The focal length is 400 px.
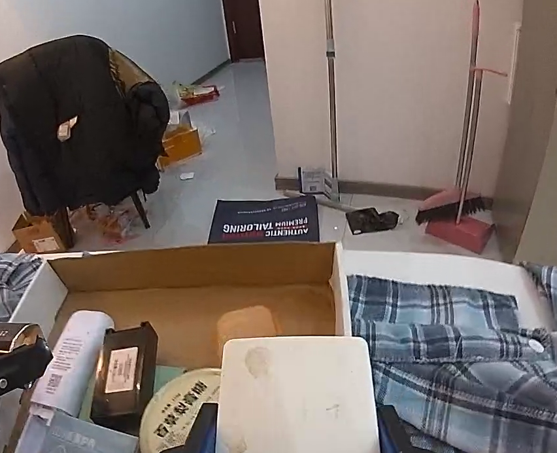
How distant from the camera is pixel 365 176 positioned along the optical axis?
166.9 centimetres

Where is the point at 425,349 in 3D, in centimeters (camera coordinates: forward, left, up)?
(23.3, -9.3, -7.5)

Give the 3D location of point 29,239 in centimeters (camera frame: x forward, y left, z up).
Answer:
(160.2, 114.5, -0.3)

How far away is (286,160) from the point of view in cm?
174.9

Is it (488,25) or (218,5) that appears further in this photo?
(218,5)

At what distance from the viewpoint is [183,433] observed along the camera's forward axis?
16.3cm

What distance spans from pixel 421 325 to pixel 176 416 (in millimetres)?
170

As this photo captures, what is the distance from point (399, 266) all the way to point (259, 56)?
164.54 inches

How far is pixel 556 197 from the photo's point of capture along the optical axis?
38.87 inches

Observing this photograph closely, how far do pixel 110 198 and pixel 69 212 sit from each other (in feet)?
1.855

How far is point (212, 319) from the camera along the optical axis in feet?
0.902

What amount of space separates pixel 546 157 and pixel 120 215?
5.343ft

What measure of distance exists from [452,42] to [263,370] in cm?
147.3

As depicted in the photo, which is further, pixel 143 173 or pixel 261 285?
pixel 143 173

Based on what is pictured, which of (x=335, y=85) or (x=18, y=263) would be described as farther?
(x=335, y=85)

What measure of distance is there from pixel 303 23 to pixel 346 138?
1.631ft

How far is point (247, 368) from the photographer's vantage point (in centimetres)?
11.4

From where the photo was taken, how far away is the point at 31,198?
1381mm

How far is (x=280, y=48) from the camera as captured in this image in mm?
1445

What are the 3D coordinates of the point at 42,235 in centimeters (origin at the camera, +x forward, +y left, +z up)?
(160.0, 106.5, 0.6)

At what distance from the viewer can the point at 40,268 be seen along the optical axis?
0.933 feet

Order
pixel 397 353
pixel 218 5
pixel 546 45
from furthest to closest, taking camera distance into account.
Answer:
pixel 218 5, pixel 546 45, pixel 397 353

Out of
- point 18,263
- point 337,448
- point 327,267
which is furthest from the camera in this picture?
point 18,263
